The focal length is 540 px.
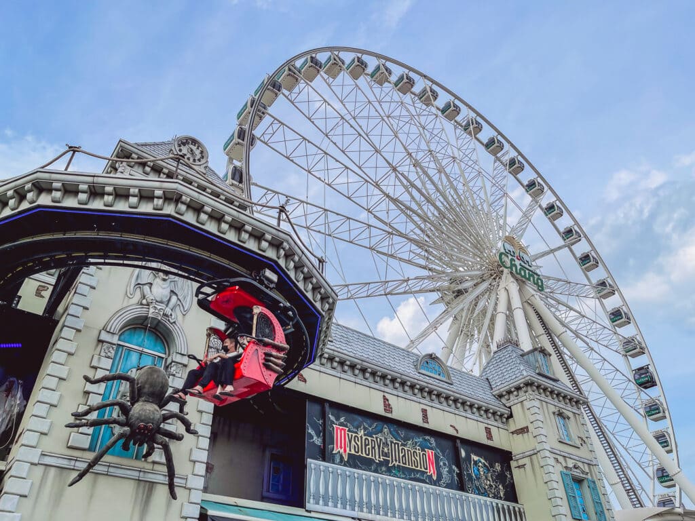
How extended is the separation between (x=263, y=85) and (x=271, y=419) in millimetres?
17479

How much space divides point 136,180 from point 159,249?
4.65 feet

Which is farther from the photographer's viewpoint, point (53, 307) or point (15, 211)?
point (53, 307)

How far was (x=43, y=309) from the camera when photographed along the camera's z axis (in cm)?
1491

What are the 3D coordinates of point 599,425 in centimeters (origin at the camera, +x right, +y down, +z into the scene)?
(1549, 1015, 3297)

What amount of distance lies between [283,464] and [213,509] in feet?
14.9

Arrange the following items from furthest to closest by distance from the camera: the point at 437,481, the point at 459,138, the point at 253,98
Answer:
the point at 459,138
the point at 253,98
the point at 437,481

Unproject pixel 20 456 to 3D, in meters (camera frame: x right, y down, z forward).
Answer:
(-6.24, 3.74, 10.23)

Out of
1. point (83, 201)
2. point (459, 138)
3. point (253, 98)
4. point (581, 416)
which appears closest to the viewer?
point (83, 201)

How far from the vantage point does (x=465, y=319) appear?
3188 centimetres

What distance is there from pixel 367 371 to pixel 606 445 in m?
21.9

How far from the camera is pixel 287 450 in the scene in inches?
668

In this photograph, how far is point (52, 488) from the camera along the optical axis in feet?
34.0

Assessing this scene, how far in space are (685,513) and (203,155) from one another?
2327 centimetres

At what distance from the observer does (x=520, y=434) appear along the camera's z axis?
831 inches

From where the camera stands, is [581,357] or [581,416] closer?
[581,416]

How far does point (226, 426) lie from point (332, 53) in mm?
22313

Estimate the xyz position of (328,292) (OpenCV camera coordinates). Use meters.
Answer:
(-0.45, 0.76, 12.60)

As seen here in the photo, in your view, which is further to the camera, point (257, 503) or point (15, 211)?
point (257, 503)

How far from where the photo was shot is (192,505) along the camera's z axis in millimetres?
11836

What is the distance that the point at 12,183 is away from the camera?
33.1 ft

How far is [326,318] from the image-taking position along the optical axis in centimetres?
1288

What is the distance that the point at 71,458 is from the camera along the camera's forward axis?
10812mm
